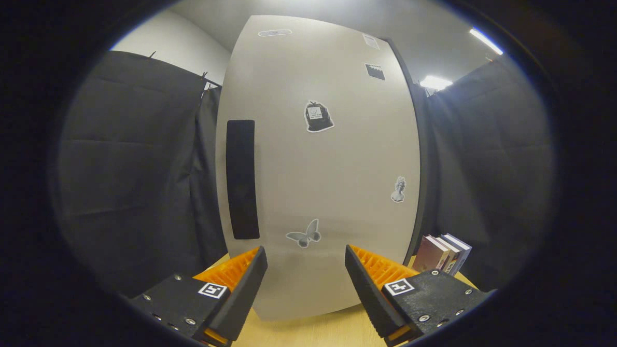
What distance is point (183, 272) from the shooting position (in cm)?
61.1

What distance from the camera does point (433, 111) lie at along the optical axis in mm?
942

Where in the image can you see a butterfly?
[306,237]

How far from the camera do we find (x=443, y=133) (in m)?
0.87

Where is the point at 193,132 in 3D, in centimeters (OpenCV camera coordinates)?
(-78.6, -32.6, 93.7)

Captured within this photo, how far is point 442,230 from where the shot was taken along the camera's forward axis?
2.554 feet

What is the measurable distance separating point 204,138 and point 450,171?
163.8 cm

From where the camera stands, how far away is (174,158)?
0.78m

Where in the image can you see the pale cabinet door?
(328, 154)

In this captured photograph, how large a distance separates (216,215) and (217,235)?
0.15 m

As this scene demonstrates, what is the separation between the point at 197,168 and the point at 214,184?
17.8 cm

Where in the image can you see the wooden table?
[313,336]

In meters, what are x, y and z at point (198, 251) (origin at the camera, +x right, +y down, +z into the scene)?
(-0.684, 0.553, 0.782)

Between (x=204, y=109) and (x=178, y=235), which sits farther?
(x=204, y=109)

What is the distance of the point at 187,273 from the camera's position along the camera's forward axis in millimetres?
631

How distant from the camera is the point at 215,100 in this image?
1.01 meters

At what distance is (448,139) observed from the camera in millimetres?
842

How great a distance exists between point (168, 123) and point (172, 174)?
37.1cm
